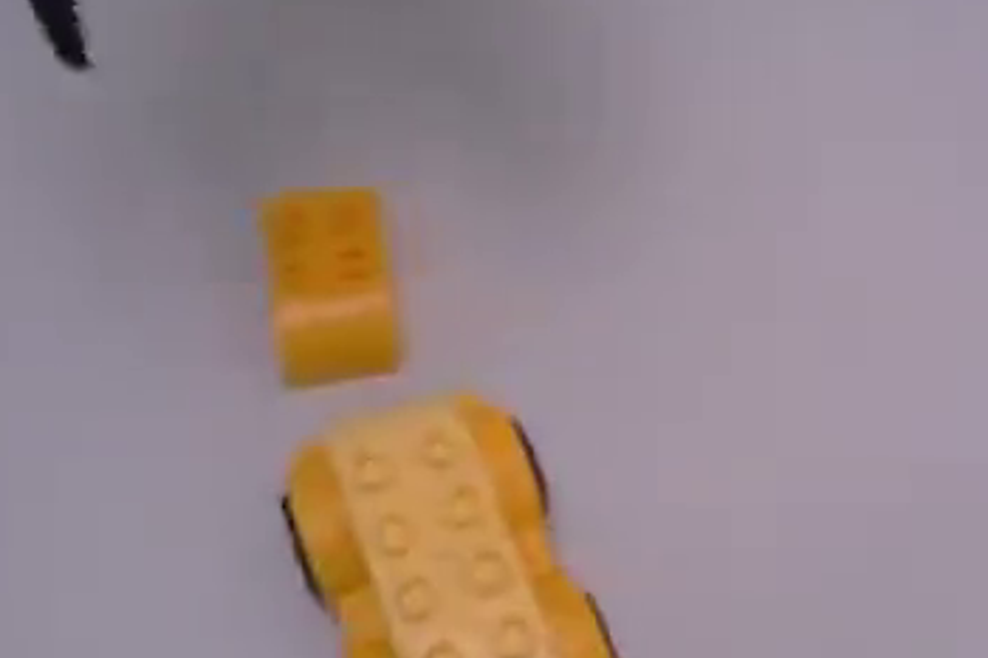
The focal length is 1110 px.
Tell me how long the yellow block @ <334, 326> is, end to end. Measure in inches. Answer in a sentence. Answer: Judging from the image, the yellow block @ <334, 326> is about 2.2 inches long.
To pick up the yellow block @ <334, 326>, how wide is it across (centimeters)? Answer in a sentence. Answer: To grasp the yellow block @ <334, 326>, the gripper must open about 3.2 centimeters.
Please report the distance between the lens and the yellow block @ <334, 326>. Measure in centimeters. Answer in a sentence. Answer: In camera coordinates, the yellow block @ <334, 326> has a depth of 29.6 centimeters.
